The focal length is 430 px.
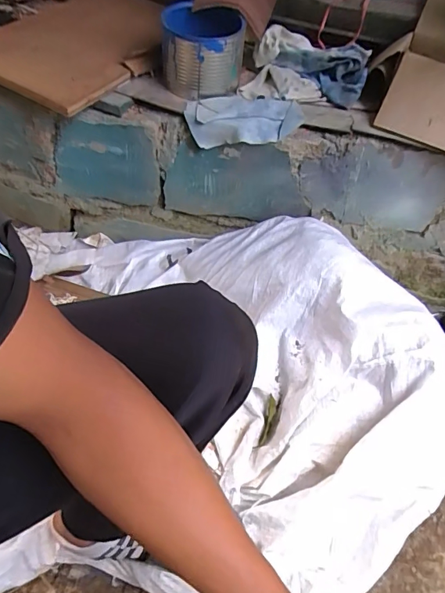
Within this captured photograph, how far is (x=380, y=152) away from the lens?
2.510 ft

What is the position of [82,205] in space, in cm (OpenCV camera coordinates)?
(-31.4, -20.5, 95.3)

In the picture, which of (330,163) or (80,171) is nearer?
(330,163)

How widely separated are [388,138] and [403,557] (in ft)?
2.29

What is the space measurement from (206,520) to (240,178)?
2.130ft

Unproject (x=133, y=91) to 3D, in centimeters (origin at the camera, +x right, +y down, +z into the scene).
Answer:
(-16.5, -38.0, 77.8)

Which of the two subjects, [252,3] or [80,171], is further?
[80,171]

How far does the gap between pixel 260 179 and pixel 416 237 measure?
35.1 centimetres

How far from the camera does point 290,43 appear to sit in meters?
0.82

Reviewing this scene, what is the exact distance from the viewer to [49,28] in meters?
0.86

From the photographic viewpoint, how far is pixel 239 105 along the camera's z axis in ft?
2.53

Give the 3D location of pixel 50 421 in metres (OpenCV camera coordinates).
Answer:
(-0.111, 0.080, 0.280)

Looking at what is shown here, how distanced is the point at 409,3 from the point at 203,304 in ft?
2.70

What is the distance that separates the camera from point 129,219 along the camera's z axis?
0.96m

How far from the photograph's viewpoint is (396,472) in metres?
0.70

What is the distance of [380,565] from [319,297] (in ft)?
1.39

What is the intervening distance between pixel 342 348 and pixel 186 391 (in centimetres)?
42.6

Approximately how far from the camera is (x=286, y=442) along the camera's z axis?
70.4 centimetres

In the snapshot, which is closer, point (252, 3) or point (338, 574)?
point (338, 574)

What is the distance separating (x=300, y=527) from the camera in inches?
25.89

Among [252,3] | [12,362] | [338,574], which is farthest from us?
[252,3]

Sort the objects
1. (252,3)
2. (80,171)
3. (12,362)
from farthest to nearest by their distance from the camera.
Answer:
(80,171) > (252,3) > (12,362)

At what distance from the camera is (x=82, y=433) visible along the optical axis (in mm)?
291
